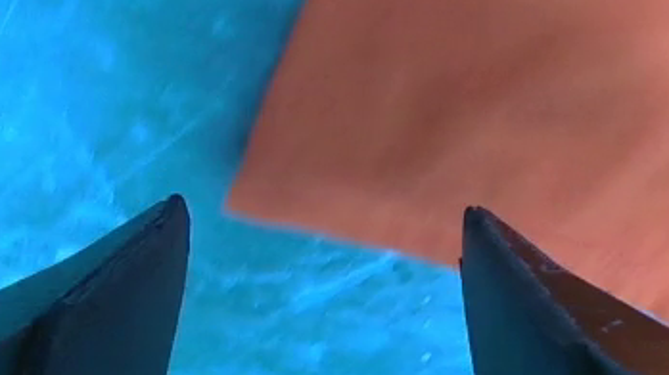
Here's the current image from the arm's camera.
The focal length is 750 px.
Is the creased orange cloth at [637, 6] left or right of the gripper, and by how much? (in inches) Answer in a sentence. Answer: Relative to the jaws, the side-to-side position of the creased orange cloth at [637, 6] is 2.7 in to the right.
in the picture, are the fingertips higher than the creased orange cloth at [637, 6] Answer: No.
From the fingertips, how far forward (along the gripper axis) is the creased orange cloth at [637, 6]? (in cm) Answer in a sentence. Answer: The remaining forward travel before the fingers are even with the creased orange cloth at [637, 6] is 4.6 cm.
